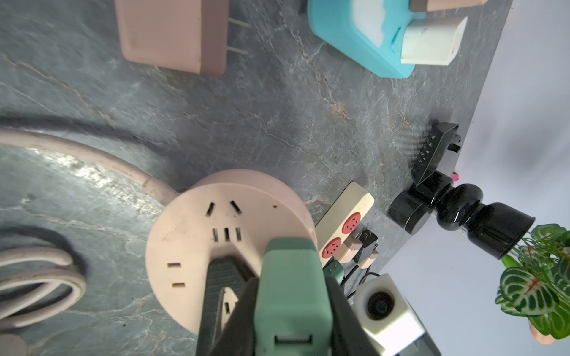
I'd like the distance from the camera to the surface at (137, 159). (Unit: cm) approximately 13.0 centimeters
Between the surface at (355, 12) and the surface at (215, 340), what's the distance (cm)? approximately 18.8 centimeters
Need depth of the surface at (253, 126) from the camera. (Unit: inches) approximately 6.5 inches
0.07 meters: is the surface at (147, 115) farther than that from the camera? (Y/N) Y
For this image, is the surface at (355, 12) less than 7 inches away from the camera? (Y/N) Y
